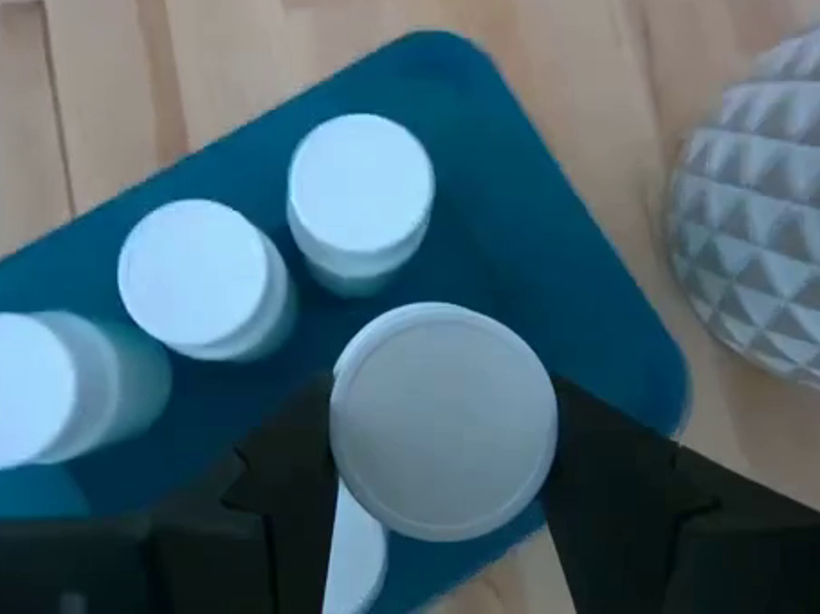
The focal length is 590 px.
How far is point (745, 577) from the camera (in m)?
0.05
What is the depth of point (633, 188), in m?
0.23
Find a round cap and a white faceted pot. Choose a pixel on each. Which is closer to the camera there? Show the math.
Round cap: pixel (442, 433), depth: about 9.0 cm
White faceted pot: pixel (811, 202), depth: about 14.7 cm
Comparison: 9.0 < 14.7
Closer to the camera: round cap
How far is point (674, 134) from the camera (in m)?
0.23
